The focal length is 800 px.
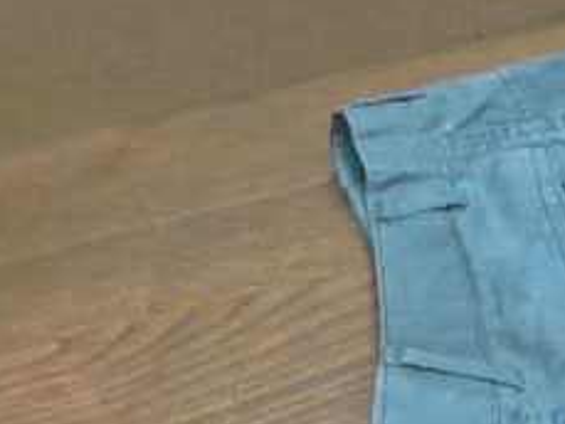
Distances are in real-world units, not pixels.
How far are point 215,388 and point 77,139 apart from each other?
312 mm

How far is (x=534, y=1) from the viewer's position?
62.1 cm

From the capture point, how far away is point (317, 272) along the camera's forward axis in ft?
1.35

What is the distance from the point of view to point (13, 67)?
0.57 metres

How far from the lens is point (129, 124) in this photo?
0.61 m

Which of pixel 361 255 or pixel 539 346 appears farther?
pixel 361 255

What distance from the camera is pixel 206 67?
0.60 meters

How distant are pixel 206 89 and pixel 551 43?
0.26m

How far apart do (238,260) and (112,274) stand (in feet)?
0.24

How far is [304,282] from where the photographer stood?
408mm

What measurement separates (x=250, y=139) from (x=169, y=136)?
2.62 inches

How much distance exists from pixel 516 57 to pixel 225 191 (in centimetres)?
24.3

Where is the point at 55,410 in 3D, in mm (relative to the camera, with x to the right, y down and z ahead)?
(-103, 89, 360)

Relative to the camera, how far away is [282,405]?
13.37 inches

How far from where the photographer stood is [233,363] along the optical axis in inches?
14.45

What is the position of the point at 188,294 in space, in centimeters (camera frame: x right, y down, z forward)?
(-4.9, 4.2, 41.7)

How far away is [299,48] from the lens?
1.987 ft

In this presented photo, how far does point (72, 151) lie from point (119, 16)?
106 millimetres

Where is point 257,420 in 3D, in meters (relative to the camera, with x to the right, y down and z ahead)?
(-0.011, 0.086, 0.335)
